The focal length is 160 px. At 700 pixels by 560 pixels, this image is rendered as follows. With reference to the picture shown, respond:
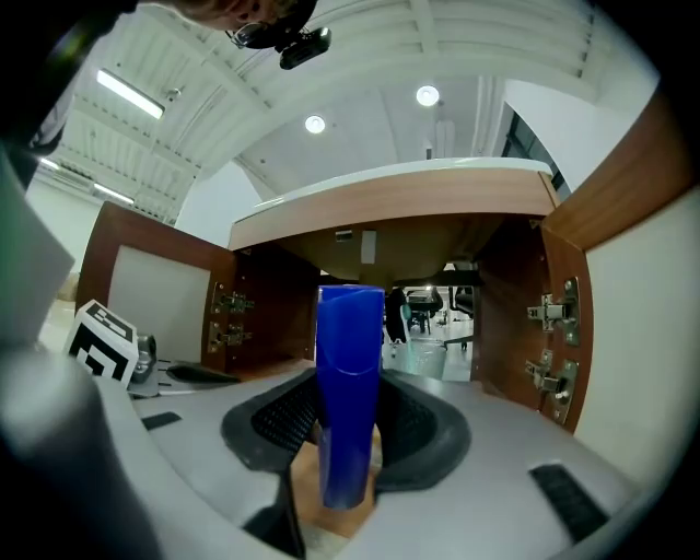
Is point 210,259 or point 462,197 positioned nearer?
point 462,197

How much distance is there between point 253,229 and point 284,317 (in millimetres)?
292

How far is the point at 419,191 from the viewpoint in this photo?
16.9 cm

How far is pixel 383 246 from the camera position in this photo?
0.286 m

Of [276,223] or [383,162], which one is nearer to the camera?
[276,223]

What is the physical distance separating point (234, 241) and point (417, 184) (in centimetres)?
35.0

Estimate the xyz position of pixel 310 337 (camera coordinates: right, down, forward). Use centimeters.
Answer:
(-15.4, 19.4, 60.6)

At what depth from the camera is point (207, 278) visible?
25.6cm

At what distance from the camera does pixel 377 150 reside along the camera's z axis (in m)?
4.391

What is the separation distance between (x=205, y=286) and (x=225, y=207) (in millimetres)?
3671

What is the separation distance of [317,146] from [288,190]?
262.0cm

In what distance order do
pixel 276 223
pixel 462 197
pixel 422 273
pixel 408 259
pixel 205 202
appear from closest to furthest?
pixel 462 197 < pixel 276 223 < pixel 408 259 < pixel 422 273 < pixel 205 202

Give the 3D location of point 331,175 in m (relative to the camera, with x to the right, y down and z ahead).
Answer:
(-0.702, -4.191, 5.525)

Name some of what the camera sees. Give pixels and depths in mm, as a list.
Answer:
- blue bottle (348, 393): 86 mm

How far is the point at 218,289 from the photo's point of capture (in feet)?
0.903

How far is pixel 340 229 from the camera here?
0.695 ft

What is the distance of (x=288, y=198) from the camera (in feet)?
0.839

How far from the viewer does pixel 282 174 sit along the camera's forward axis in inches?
215.18
